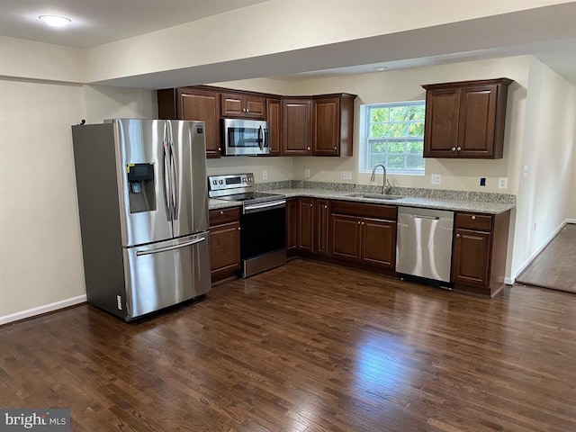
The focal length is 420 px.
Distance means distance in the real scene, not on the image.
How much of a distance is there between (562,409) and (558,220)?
5.78 m

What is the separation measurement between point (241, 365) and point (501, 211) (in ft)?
9.65

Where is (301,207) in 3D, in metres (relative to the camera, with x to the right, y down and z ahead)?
(0.19, -0.11, 5.55)

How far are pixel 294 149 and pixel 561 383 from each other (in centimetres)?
402

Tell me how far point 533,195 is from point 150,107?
4.65 meters

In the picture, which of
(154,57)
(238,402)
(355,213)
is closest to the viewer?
(238,402)

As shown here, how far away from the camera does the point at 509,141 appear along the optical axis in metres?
4.46

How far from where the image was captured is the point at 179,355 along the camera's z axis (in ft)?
10.2

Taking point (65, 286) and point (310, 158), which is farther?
point (310, 158)

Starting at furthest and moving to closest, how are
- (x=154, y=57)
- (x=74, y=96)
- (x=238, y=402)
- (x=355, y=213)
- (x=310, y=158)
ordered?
(x=310, y=158), (x=355, y=213), (x=74, y=96), (x=154, y=57), (x=238, y=402)

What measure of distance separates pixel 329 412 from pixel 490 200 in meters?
3.26

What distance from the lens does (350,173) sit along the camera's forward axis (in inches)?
228

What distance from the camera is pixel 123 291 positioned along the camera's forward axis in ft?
12.0

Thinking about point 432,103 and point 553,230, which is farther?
point 553,230

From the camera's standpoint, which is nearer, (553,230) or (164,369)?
(164,369)

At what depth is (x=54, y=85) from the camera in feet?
12.6

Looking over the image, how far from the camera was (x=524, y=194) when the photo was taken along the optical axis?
4695 millimetres

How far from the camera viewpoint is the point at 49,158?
12.6ft

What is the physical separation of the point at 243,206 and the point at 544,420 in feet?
10.9

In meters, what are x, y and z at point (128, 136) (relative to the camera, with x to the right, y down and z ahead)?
(-1.33, -0.66, 3.45)

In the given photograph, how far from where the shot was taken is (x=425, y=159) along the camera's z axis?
16.7 feet

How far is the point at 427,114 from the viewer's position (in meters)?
4.68

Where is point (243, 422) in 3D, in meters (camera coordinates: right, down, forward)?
(-0.25, 1.17, 2.36)
